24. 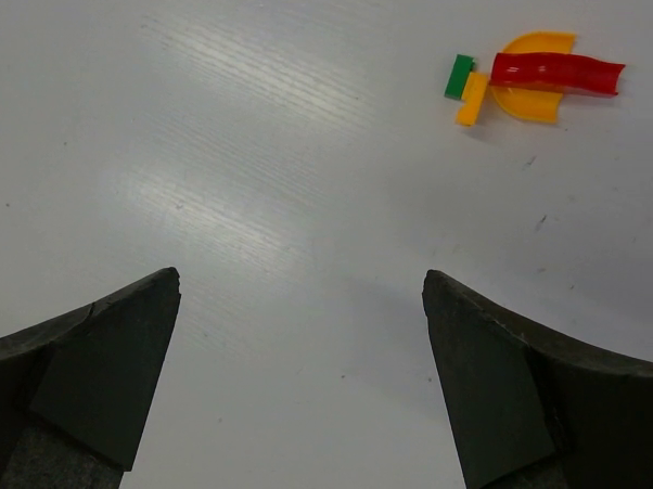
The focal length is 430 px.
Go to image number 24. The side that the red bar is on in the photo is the right.
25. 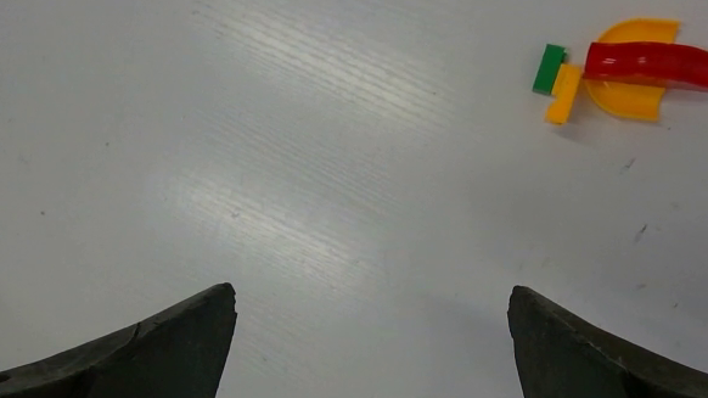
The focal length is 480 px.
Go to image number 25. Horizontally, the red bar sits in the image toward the right.
